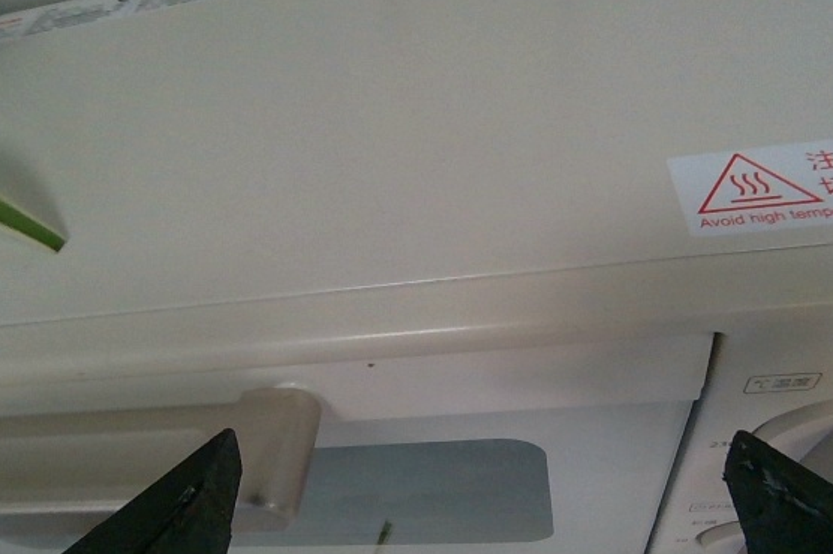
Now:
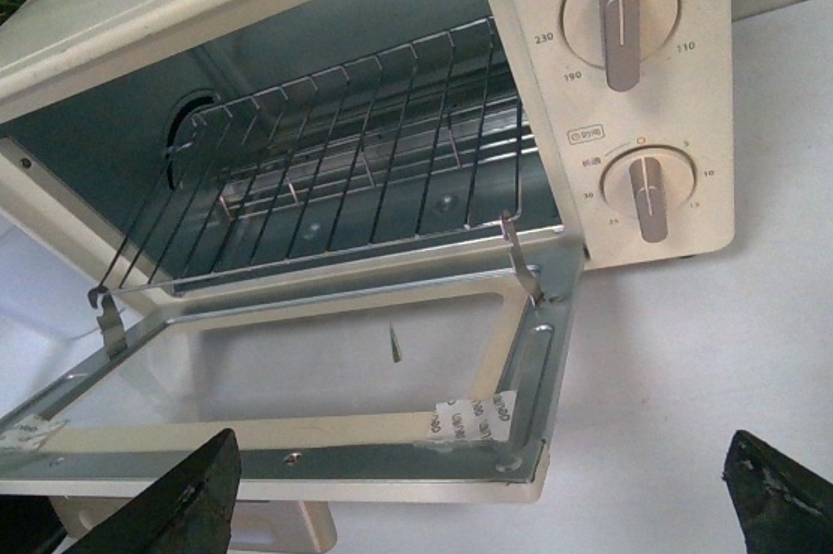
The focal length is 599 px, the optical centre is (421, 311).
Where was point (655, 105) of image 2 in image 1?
hidden
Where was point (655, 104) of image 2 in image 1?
hidden
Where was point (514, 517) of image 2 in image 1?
out of view
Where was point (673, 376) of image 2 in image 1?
out of view
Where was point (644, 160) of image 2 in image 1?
hidden
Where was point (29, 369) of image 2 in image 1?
out of view
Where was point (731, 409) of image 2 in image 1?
out of view
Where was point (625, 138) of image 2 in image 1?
hidden
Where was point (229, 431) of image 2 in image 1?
on the gripper
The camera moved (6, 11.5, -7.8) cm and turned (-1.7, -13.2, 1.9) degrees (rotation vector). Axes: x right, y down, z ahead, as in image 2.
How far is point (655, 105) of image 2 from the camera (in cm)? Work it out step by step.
In image 1: hidden, so can't triangulate
Depth ≈ 20.9 cm
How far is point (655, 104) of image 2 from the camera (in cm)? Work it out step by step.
In image 1: hidden, so can't triangulate
Depth ≈ 20.9 cm
